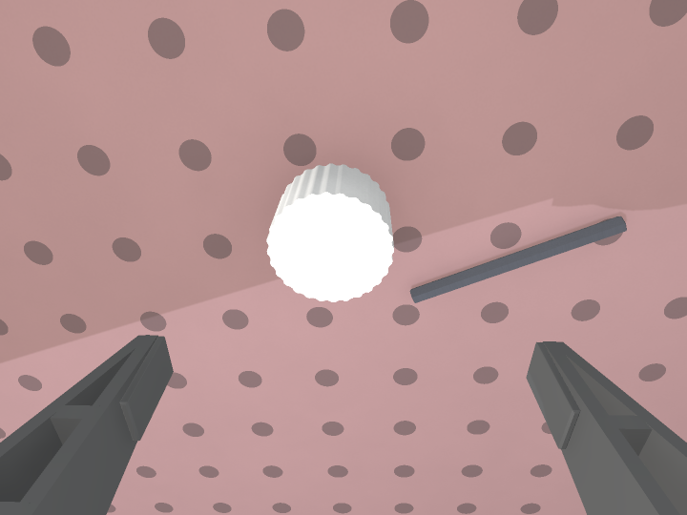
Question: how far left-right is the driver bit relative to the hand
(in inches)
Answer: right: 2.5 inches

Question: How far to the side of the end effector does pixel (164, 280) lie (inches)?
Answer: left: 3.1 inches

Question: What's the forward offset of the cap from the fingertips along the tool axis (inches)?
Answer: 1.9 inches

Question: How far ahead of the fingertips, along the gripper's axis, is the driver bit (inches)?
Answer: 2.6 inches

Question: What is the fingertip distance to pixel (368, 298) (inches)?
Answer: 3.3 inches

